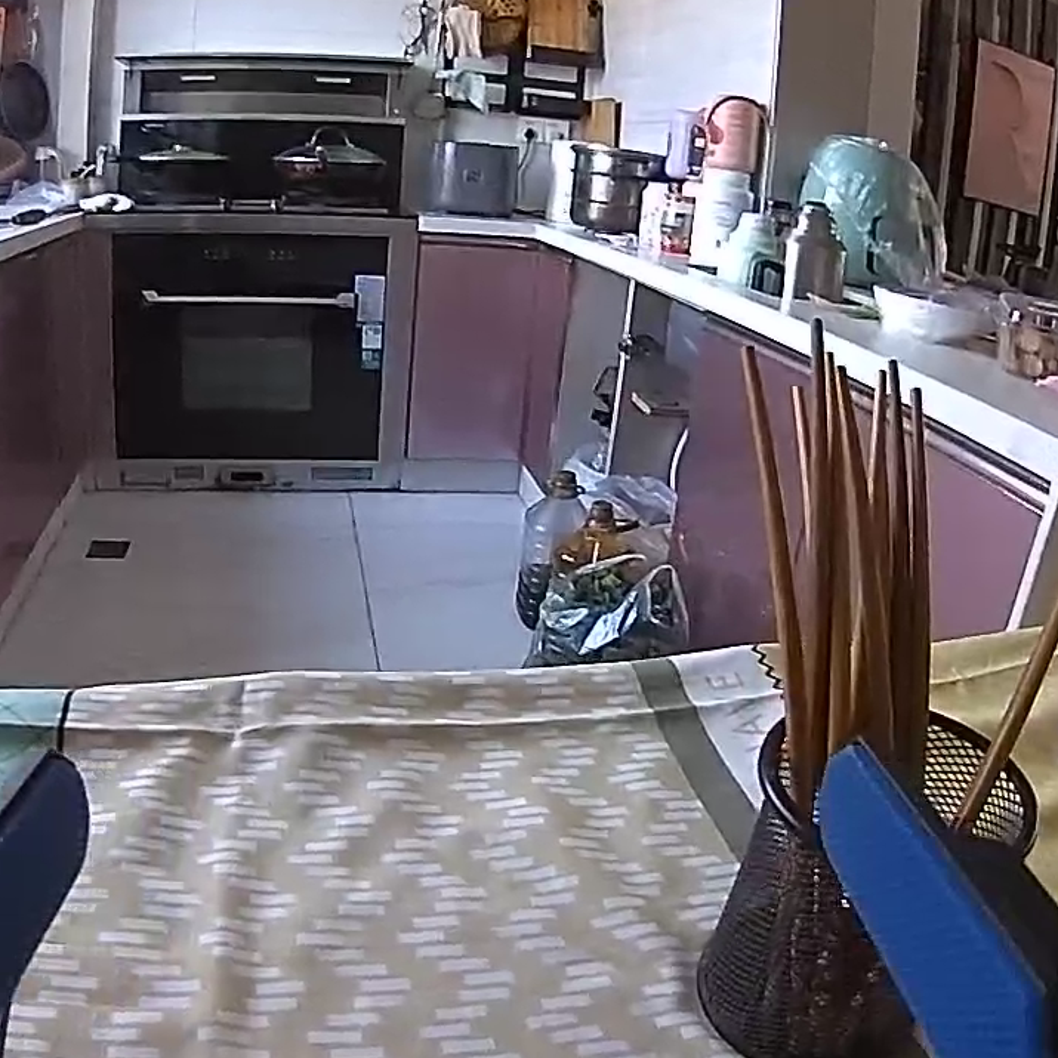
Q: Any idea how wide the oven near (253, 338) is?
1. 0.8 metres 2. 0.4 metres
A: 1
